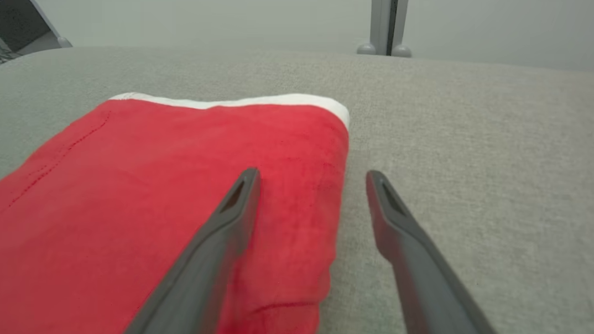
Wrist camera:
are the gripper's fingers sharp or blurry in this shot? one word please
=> blurry
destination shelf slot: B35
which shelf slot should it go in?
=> it should go in shelf slot B35.
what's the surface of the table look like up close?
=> it's grey with a fine speckled texture.
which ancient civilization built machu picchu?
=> machu picchu was built by the inca.
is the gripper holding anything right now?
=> no, its fingers are open with nothing gripped between them.
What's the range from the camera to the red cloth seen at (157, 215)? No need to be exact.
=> Approximately 11 centimetres.
